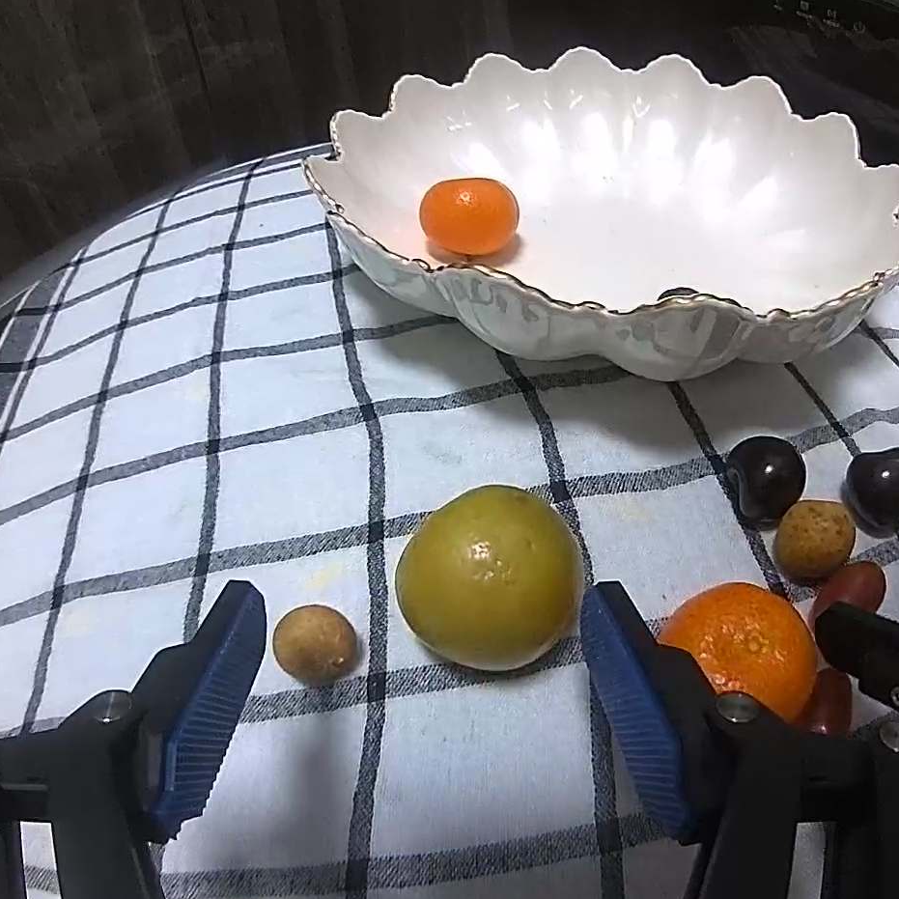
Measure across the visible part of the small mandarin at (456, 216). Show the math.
Real size ~ 4.5 cm
Edges: (420, 216), (519, 216)
Size in the image = 519 - 420 = 99 px
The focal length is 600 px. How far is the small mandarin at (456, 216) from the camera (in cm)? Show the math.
Depth = focal length * real size / size in the image = 600 * 4.5 / 99 = 27.3 cm
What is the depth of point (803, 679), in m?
0.112
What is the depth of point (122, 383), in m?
0.256
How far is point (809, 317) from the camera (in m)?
0.150
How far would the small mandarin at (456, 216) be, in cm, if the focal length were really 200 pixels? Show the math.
Depth = focal length * real size / size in the image = 200 * 4.5 / 99 = 9.1 cm
